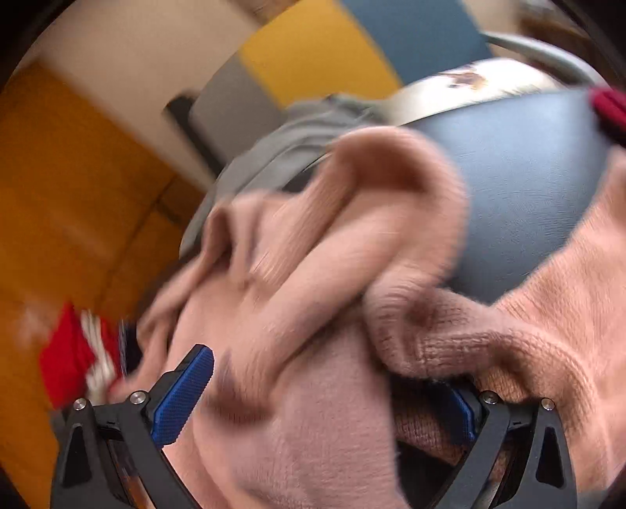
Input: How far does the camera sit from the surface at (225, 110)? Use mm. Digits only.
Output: 725
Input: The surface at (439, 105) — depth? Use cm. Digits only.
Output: 35.6
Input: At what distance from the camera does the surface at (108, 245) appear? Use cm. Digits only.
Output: 84.3
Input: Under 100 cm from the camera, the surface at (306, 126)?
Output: Yes
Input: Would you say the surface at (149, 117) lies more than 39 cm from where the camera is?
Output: Yes
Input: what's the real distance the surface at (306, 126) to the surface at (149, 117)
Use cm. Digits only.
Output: 108.4
